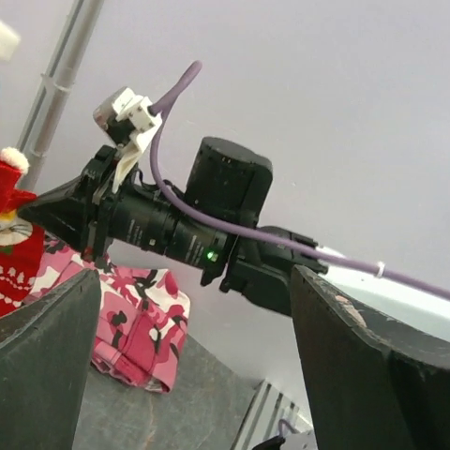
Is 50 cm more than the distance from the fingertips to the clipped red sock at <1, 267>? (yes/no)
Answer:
Yes.
